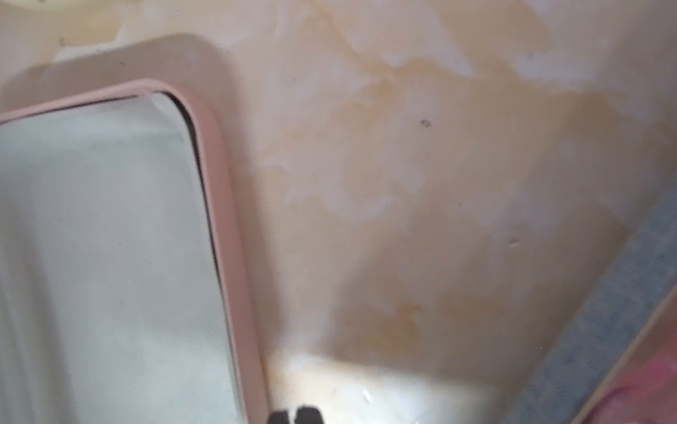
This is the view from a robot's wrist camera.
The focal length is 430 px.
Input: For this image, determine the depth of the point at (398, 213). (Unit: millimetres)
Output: 113 mm
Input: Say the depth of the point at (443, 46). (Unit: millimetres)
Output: 108 mm
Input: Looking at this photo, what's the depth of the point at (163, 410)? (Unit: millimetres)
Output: 122 mm
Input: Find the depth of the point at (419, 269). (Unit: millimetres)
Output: 115 mm
